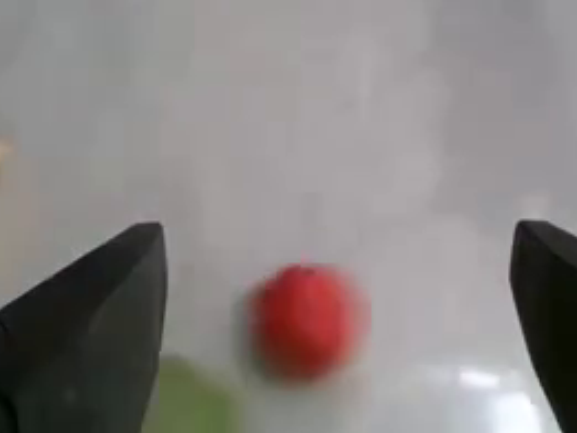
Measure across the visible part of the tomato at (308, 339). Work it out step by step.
Actual span: about 3.5 cm
Edges: (308, 263), (308, 381)
Span in pixels = 381 - 263 = 118 px
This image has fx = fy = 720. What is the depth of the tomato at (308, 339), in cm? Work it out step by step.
Depth = focal length * actual span / span in pixels = 720 * 3.5 / 118 = 21.4 cm
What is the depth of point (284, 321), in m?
0.208
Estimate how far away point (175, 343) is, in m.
0.228
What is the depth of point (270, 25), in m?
0.296
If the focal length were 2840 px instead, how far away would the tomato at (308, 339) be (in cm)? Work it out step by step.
Depth = focal length * actual span / span in pixels = 2840 * 3.5 / 118 = 84.2 cm
